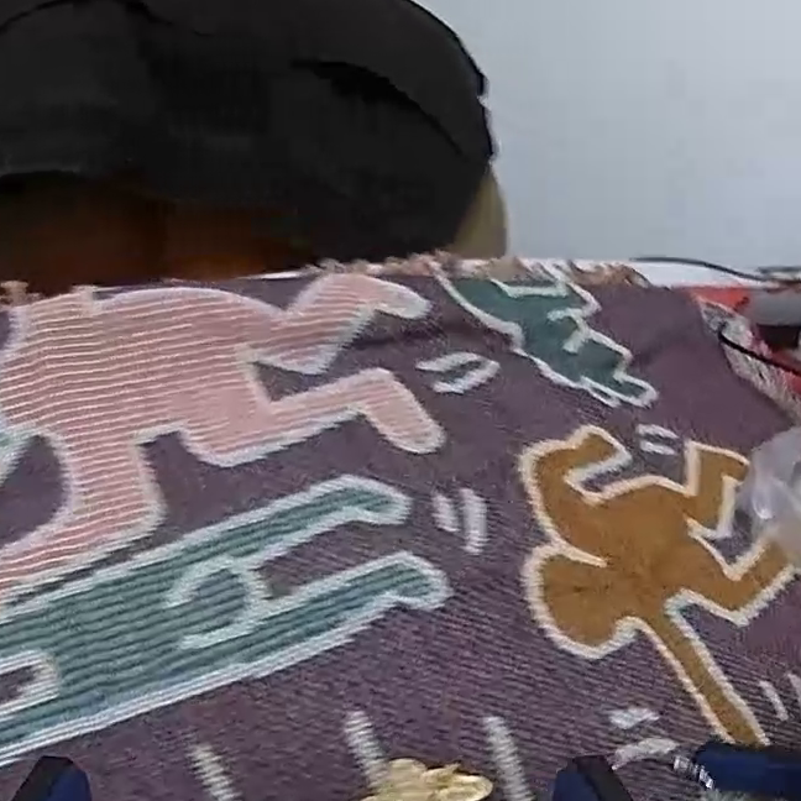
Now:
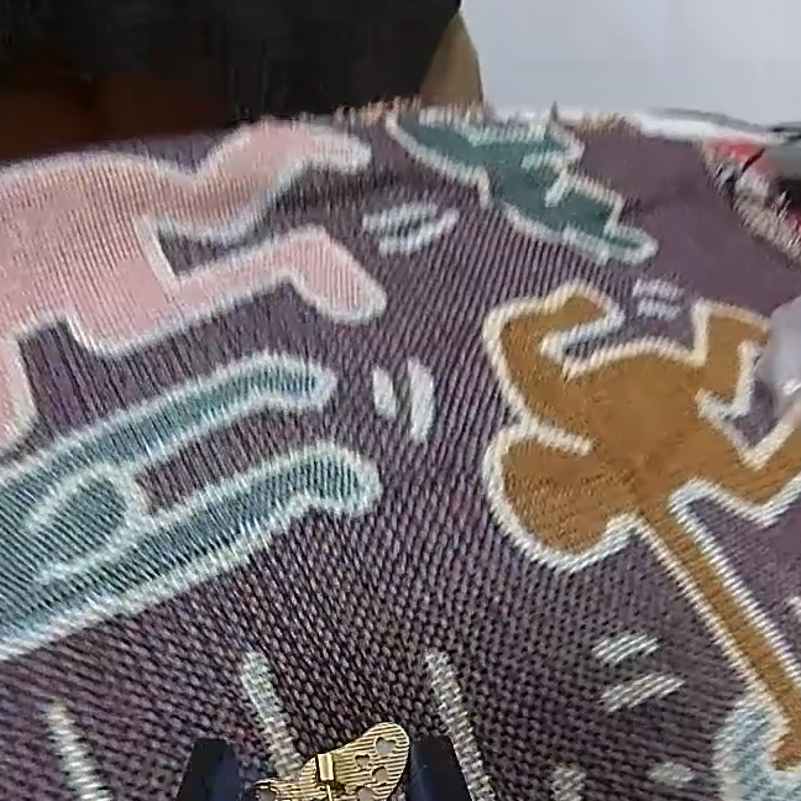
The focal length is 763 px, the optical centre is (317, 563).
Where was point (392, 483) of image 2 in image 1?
[457, 586]
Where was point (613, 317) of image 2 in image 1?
[623, 454]
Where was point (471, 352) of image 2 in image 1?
[511, 482]
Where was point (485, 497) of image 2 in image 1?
[526, 599]
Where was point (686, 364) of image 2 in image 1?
[680, 494]
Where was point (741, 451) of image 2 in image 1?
[722, 567]
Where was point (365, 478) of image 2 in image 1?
[436, 581]
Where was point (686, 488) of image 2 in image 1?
[678, 596]
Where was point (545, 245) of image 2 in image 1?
[567, 390]
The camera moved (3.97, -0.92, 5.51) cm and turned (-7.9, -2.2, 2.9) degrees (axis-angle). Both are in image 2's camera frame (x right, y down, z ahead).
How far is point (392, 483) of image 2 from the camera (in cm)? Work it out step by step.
Same point in image 1: (457, 586)
Lens distortion: small
Corrected for the turn = (457, 586) rotated by (7.9, 2.2, -2.9) degrees = (487, 472)
Shift in x = 487 − 392 = 95 px
Pixels from centre = 487 − 317 = 170 px
Depth = (focal length × move right − pixels from centre × move ahead) ÷ shift = (763 × 3.97 − 170 × 5.51) ÷ 95 = (3029.11 − 936.7) ÷ 95 = 2092.41 ÷ 95 = 22.0 cm
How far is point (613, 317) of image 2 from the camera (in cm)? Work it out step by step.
Same point in image 1: (623, 454)
Lens distortion: too large to triangulate
Depth by eye ≈ 27.7 cm
